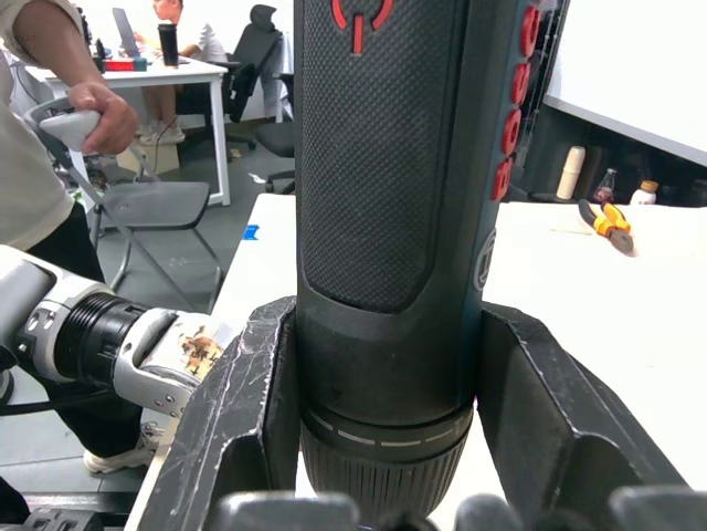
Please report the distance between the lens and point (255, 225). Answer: 0.592 m
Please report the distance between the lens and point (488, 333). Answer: 0.083 m
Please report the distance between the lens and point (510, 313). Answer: 0.081 m
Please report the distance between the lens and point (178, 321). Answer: 0.262 m
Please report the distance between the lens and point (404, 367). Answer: 0.075 m
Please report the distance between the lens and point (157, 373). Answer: 0.239 m
